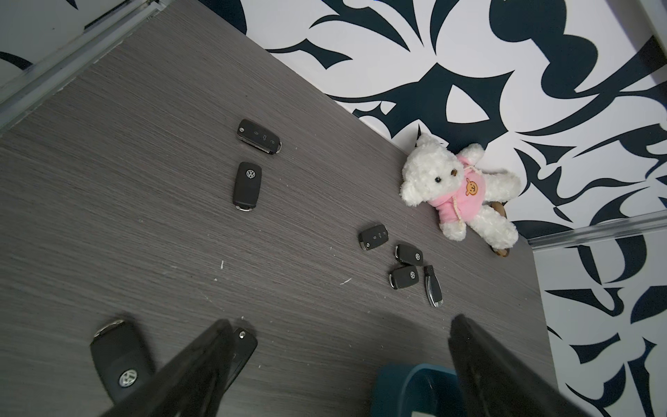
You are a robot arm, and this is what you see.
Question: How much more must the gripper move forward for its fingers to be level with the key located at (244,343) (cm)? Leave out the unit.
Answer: 11.1

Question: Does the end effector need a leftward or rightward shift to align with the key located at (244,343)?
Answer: left

